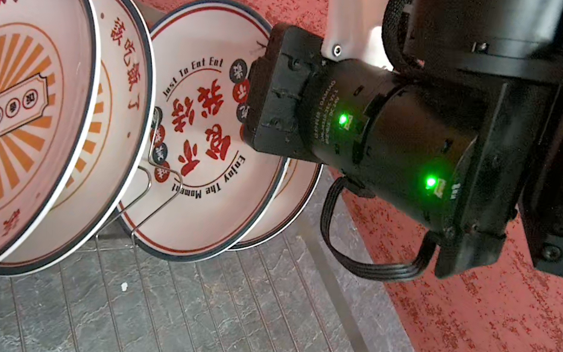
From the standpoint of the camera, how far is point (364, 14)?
22.5 centimetres

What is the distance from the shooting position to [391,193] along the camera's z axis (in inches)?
6.75

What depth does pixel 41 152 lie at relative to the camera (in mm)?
215

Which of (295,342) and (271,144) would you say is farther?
(295,342)

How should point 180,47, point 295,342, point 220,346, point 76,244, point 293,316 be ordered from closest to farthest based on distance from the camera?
point 76,244 → point 180,47 → point 220,346 → point 295,342 → point 293,316

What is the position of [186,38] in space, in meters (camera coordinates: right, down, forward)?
(-0.080, -0.108, 0.347)

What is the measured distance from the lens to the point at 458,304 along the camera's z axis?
0.66m

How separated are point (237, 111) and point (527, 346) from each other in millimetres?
566

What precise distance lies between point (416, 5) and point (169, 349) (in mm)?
308

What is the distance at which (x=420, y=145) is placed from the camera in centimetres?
16.1

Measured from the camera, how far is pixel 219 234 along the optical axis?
305mm

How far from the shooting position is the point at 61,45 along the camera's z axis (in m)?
0.23

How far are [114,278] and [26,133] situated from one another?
0.509ft

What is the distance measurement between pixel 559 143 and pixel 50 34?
0.25 metres

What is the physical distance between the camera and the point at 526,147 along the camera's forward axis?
148 millimetres

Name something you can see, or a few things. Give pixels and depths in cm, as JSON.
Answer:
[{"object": "red-character plate", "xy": [207, 137], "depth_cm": 33.7}]

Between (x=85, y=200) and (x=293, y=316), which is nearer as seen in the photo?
(x=85, y=200)

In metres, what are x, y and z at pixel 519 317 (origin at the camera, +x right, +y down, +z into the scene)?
(0.362, 0.203, 0.606)
